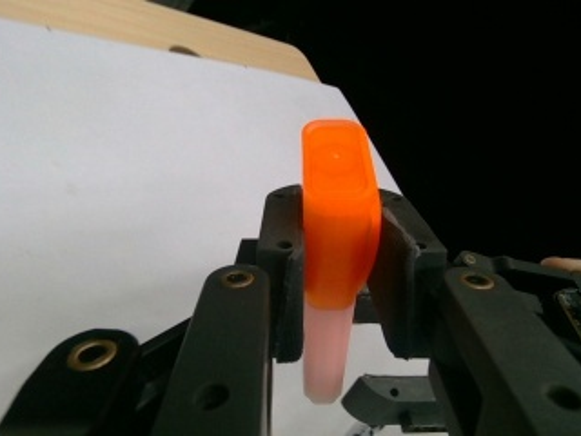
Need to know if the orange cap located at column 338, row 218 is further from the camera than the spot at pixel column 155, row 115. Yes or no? No.
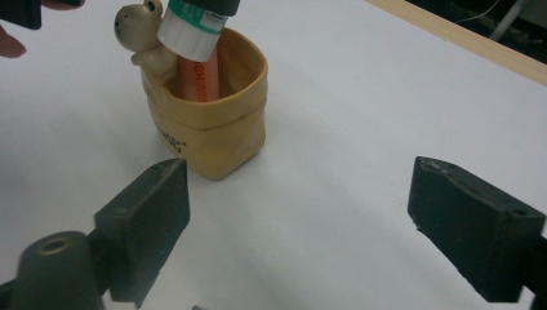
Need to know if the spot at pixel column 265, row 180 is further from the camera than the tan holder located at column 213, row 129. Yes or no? Yes.
